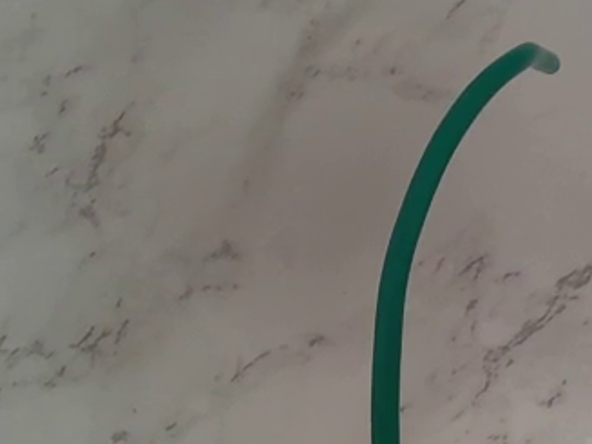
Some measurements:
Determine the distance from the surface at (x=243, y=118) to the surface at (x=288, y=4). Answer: 22 mm
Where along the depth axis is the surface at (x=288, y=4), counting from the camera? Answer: 132 mm
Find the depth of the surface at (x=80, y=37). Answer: 138 mm
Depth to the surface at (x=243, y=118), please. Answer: 133 mm
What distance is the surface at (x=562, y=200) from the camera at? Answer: 125 mm
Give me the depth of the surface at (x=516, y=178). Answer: 126 mm
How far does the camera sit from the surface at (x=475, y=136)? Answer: 127 mm
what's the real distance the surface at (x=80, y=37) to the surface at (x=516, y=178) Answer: 83 mm
